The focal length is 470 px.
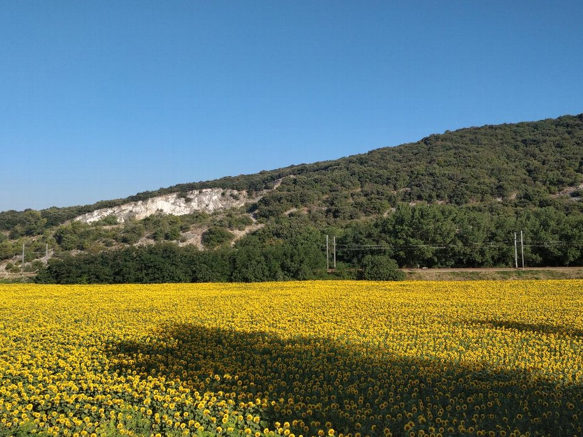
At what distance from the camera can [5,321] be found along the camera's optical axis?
12.7m

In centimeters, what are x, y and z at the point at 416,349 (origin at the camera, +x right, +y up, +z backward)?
(283, -298, -1077)

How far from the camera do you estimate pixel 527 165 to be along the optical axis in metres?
76.1

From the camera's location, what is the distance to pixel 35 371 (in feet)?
26.2

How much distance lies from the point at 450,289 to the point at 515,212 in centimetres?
3843

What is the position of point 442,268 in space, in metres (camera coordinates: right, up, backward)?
(14.50, -4.79, -45.46)

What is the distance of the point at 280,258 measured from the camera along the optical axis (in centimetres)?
3916

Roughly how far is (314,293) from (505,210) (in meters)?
44.7

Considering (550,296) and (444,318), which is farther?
(550,296)

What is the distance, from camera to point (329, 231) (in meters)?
57.2

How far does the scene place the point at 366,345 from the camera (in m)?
11.4

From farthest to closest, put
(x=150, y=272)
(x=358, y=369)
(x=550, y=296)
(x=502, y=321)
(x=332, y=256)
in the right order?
(x=332, y=256) → (x=150, y=272) → (x=550, y=296) → (x=502, y=321) → (x=358, y=369)

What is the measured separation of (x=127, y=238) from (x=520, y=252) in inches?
1544

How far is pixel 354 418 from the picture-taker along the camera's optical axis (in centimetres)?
649

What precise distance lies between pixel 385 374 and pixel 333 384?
1.09m

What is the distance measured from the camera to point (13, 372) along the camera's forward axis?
25.8ft

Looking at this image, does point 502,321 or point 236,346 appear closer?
point 236,346

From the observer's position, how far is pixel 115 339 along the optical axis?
1160 centimetres

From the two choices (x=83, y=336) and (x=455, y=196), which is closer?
(x=83, y=336)

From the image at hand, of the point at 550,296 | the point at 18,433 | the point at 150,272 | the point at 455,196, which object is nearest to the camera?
the point at 18,433

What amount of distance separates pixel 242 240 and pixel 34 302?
3962cm

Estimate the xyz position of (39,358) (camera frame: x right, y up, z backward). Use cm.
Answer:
(-465, -260, -884)

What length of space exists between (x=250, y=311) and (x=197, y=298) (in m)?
6.09
